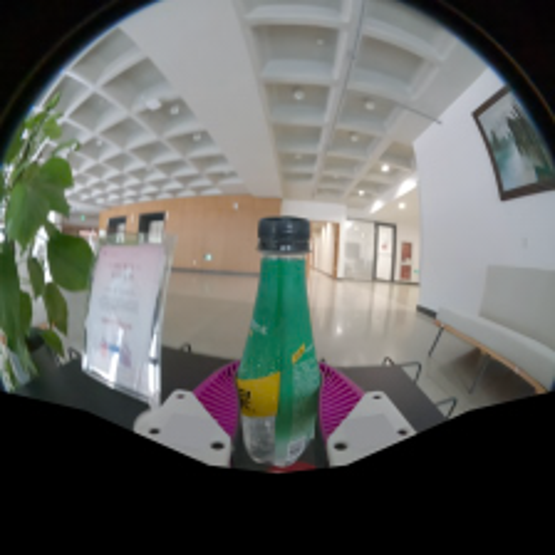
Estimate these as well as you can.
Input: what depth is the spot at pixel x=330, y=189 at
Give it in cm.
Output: 645.3
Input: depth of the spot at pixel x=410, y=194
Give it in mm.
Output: 4860
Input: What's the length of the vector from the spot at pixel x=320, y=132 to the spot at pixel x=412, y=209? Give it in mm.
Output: 4309
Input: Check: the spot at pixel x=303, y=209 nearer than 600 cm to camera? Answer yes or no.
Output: no
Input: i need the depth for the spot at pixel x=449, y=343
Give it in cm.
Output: 155.9
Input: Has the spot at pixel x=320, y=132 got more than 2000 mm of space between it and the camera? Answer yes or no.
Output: yes
